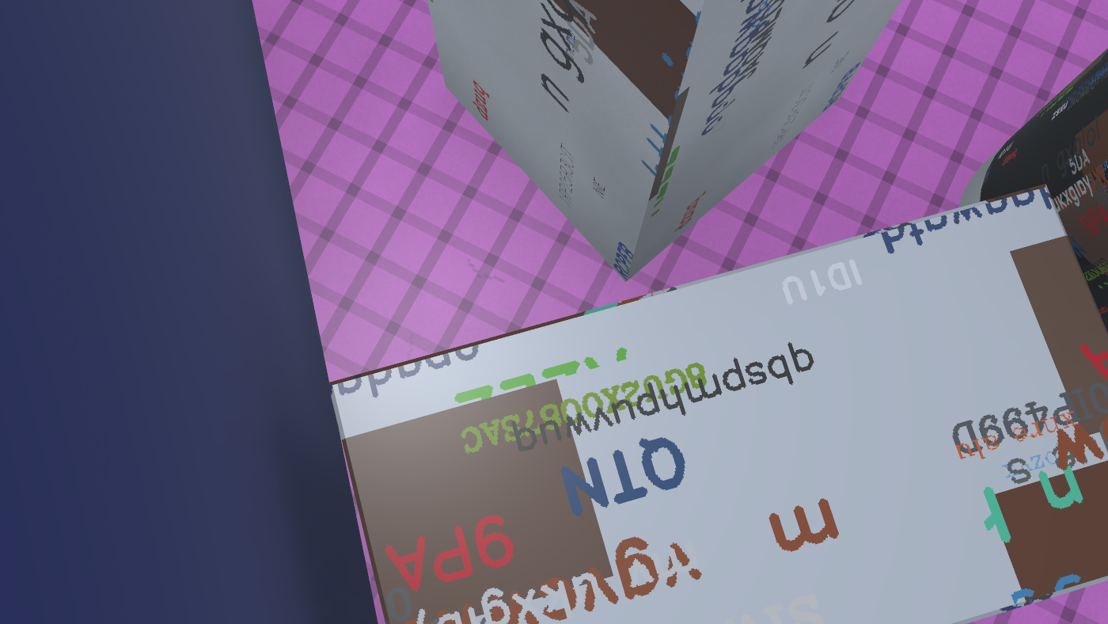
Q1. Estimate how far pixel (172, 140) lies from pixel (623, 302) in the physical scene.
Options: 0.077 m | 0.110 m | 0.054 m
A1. 0.077 m

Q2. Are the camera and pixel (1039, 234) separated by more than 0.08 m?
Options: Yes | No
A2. Yes

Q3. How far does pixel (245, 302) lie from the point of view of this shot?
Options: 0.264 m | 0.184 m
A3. 0.184 m

